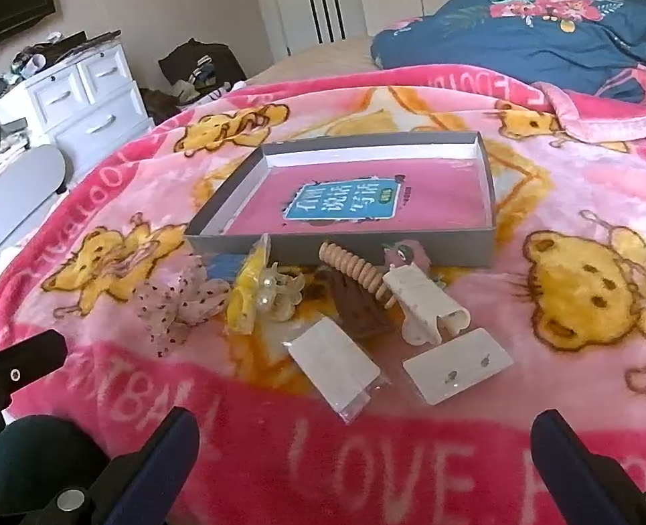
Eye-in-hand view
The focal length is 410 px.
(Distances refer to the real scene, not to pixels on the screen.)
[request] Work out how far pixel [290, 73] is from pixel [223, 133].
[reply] Approximately 24.9 in.
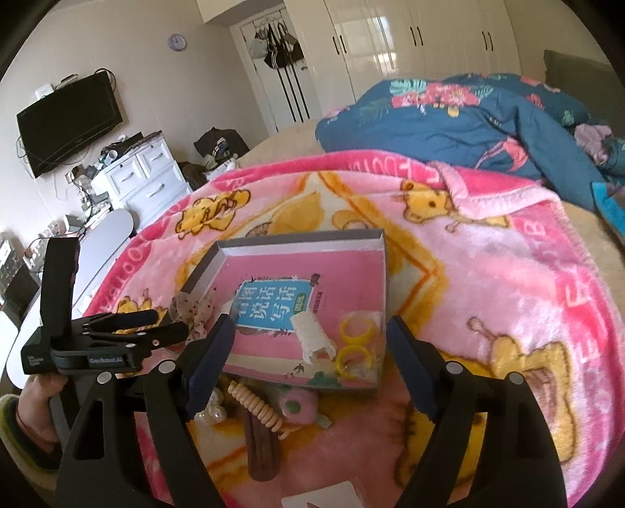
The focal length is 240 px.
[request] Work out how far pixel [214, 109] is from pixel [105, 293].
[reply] Approximately 97.9 in.
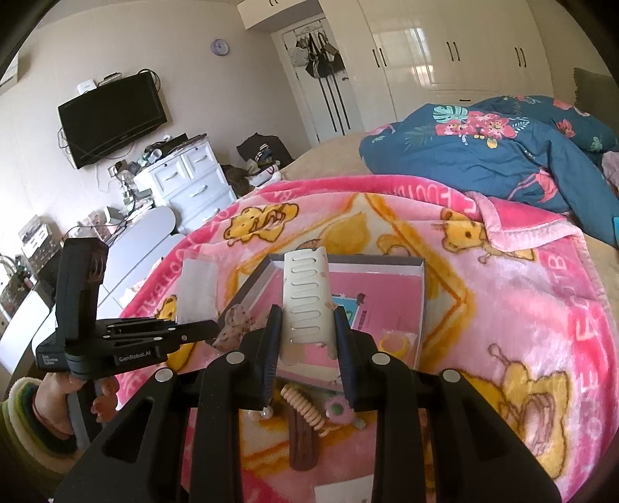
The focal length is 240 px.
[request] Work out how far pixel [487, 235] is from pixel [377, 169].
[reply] Approximately 17.0 in.
